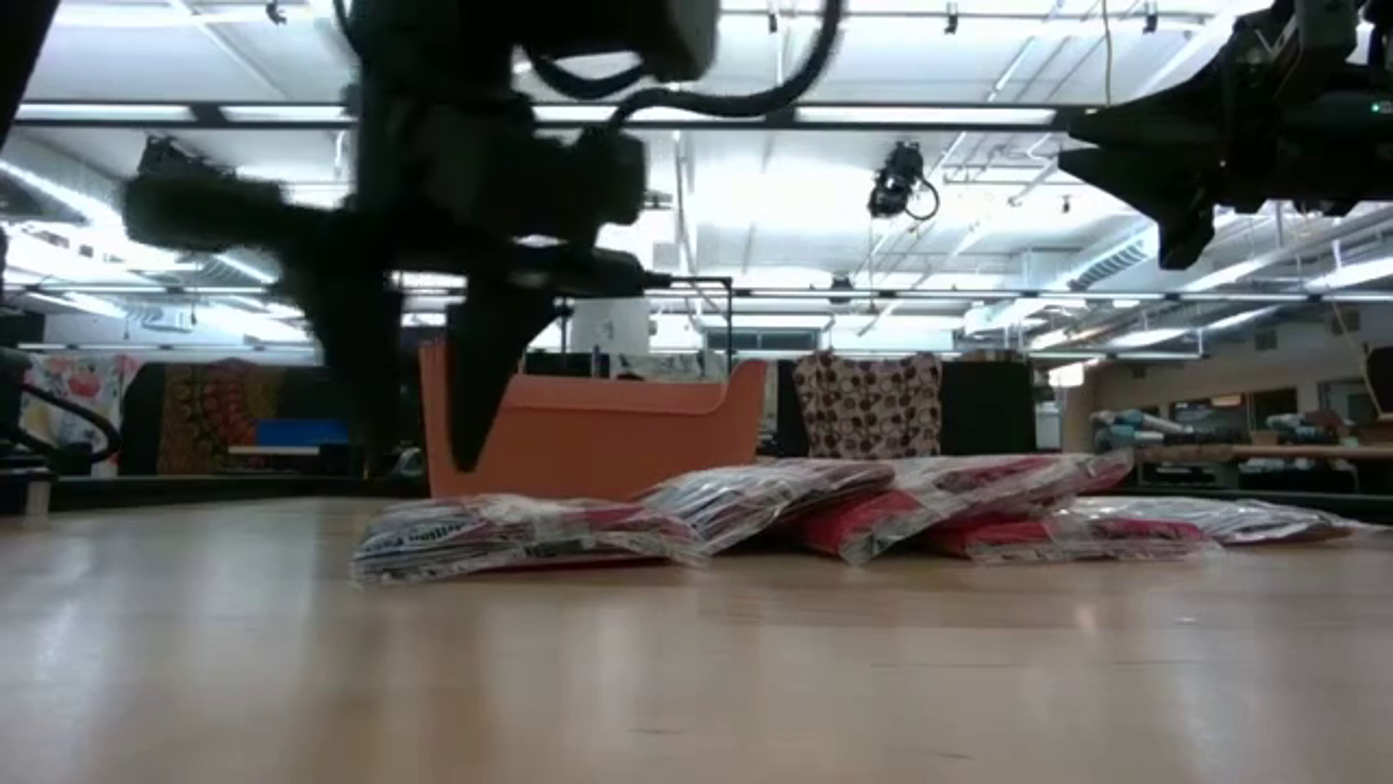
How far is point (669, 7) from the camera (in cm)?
22.3
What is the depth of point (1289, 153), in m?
0.361
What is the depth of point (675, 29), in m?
0.231
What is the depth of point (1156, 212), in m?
0.420
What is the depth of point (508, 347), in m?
0.282
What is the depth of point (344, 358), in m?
0.255
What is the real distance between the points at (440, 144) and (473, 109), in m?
0.037
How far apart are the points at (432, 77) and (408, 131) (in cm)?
2.2
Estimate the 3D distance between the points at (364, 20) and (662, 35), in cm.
10.4
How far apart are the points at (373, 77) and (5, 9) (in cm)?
27.5
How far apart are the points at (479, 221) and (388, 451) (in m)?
0.099
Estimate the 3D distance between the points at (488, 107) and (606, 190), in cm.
6.4
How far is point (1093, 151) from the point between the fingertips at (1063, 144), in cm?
2.5
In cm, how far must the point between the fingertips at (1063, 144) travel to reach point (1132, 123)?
4.0
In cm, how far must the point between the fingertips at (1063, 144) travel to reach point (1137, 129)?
4.2
